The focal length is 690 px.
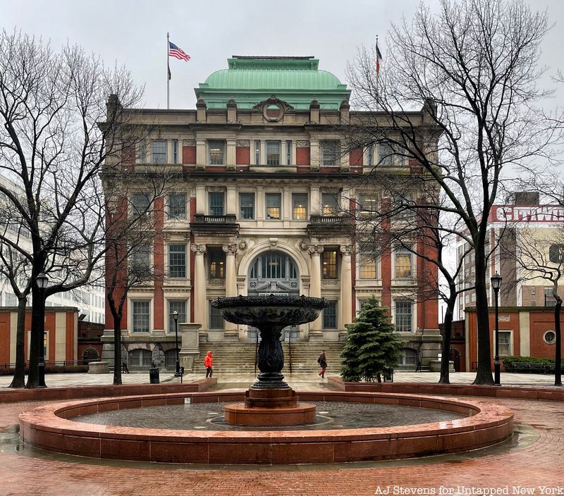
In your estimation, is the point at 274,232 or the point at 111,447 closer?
the point at 111,447

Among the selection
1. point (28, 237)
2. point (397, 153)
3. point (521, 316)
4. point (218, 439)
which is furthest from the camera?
point (28, 237)

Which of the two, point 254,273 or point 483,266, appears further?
point 254,273

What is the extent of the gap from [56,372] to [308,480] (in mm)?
38614

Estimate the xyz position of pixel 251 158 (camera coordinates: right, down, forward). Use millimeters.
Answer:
(-2344, -6869, 52781)

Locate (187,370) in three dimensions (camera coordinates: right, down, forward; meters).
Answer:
(-5.87, 7.61, 42.75)

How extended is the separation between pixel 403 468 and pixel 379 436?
705 mm

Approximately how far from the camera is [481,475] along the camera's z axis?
952 centimetres

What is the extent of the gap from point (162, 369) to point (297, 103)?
23.9 metres

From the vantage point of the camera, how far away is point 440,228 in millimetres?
25234

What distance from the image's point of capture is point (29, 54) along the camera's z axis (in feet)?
87.5

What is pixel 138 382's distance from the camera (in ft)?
117

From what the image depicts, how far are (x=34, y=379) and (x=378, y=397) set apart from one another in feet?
45.6

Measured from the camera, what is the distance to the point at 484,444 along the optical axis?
11805 mm

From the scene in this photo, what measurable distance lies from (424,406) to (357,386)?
22.3 ft

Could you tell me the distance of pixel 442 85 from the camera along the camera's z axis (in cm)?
2614

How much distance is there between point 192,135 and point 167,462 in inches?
1744

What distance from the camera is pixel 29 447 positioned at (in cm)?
1221

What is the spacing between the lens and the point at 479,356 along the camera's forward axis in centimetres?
2469

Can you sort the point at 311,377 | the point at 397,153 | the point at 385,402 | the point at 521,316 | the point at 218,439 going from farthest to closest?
the point at 521,316 > the point at 311,377 > the point at 397,153 > the point at 385,402 > the point at 218,439

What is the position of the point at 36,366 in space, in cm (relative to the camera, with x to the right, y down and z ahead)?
(-926, 448, 2603)

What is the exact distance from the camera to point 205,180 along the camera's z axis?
5175 cm

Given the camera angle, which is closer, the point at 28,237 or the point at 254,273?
the point at 254,273
